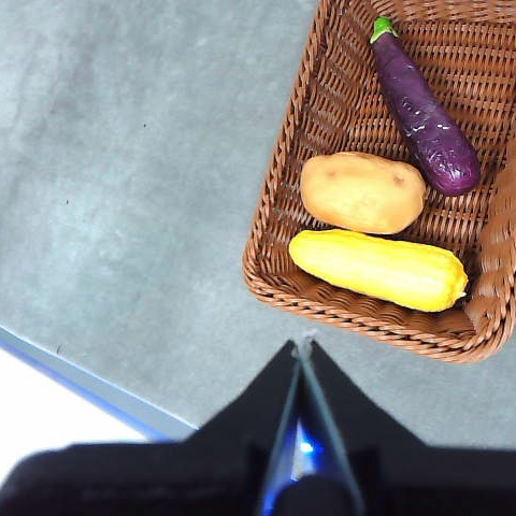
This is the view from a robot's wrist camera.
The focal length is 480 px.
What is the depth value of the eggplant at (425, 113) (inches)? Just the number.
13.5

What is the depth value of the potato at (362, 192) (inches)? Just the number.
13.1

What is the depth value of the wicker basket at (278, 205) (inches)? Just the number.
14.7

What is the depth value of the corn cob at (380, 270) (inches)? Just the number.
13.3

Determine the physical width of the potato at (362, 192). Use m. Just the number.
0.055

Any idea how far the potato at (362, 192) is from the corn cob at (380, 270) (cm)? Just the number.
5.5

